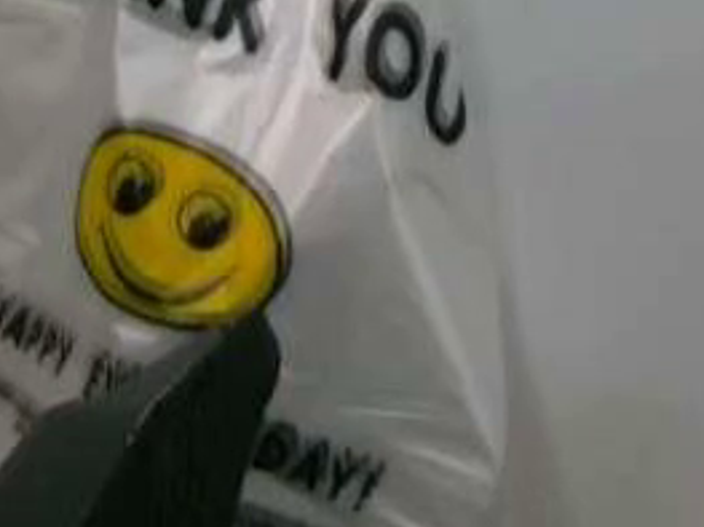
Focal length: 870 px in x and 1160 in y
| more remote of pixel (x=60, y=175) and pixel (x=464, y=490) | pixel (x=60, y=175) |
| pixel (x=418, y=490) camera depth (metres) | 0.374 |
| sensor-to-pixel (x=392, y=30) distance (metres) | 0.386 |
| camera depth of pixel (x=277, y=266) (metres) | 0.381 |
